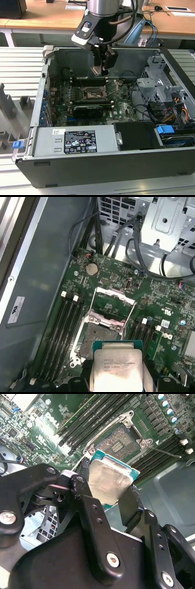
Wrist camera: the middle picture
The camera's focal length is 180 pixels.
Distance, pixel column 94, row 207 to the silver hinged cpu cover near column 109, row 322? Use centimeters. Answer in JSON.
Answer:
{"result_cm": 19.7}
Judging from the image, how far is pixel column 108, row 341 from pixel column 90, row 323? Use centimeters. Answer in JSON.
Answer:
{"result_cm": 12.6}
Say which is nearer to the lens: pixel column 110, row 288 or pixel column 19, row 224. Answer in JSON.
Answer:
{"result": "pixel column 19, row 224"}
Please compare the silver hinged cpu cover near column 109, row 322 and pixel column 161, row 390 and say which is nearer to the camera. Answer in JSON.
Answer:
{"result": "pixel column 161, row 390"}
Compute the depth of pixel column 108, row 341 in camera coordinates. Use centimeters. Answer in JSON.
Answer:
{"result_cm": 16.5}
